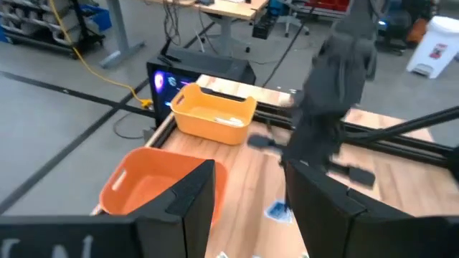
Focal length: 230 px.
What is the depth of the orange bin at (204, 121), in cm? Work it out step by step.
Physical size: about 21.1 cm
Opposite edges: (171, 104), (250, 123)
Size in pixels = sqrt((250 - 171)^2 + (123 - 104)^2) = 81 px
Distance from the camera = focal length * physical size / size in pixels = 230 * 21.1 / 81 = 59.9 cm
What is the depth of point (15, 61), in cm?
234.4
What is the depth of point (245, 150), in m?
0.59
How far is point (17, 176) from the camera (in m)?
1.41
